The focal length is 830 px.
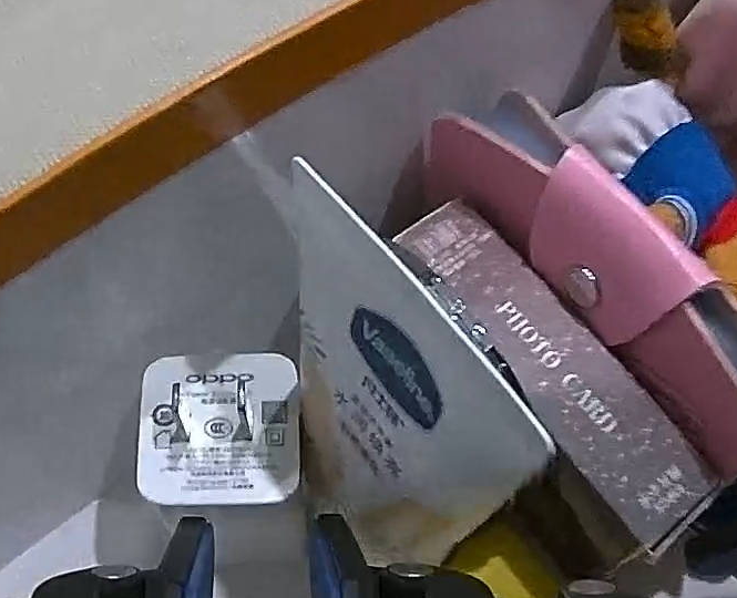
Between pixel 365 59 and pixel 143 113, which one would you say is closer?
pixel 143 113

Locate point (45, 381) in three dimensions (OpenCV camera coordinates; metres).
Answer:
(-0.061, 0.016, 0.148)

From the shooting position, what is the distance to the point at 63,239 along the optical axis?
12.6 cm

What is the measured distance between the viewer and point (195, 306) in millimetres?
167

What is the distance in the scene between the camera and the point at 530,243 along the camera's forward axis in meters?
0.175

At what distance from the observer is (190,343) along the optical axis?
0.177 meters

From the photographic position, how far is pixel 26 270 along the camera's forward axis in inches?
4.91

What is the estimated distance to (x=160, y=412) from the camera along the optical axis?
0.158 metres

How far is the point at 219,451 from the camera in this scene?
0.154 m

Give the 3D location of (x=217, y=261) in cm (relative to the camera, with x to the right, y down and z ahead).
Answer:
(-3.0, -0.7, 16.2)

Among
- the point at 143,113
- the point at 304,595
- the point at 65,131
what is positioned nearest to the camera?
the point at 143,113

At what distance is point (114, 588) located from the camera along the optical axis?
0.101 meters

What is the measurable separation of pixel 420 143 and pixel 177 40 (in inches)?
6.24

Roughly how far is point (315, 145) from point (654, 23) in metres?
0.106

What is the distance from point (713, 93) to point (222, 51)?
0.177 m

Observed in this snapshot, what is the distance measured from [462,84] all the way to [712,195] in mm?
69

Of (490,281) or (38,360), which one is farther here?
(490,281)

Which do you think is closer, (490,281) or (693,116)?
(490,281)

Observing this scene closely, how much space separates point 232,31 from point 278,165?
170mm

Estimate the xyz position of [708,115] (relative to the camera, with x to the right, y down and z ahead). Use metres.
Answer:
(0.095, -0.051, 0.213)

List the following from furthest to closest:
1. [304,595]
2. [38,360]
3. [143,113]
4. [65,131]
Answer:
1. [65,131]
2. [304,595]
3. [38,360]
4. [143,113]

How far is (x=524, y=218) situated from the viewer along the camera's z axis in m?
0.174
